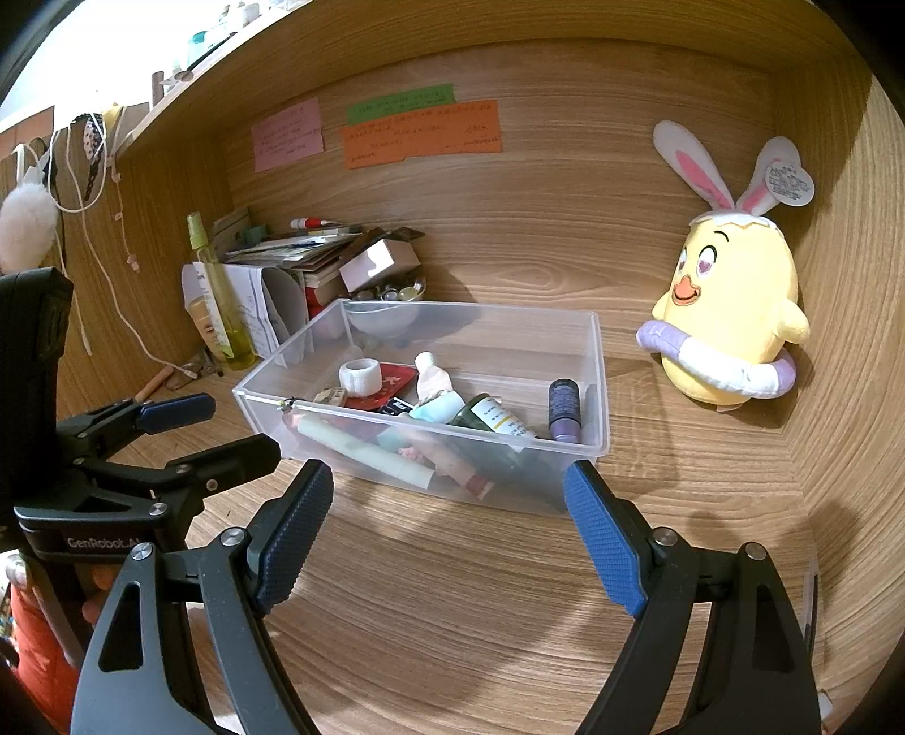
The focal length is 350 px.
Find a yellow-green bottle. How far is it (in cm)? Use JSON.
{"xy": [233, 340], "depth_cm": 39.9}
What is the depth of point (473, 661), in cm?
13.9
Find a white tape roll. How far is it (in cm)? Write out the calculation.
Position in the image: (360, 376)
Edges: (339, 381), (381, 375)
Apparent size = sqrt((381 - 339)^2 + (381 - 375)^2) = 42 px
Physical size ≈ 3.8 cm
Distance from the camera = focal length * physical size / apparent size = 350 * 3.8 / 42 = 31.7 cm
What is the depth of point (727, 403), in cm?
22.7
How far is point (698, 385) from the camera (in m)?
0.235
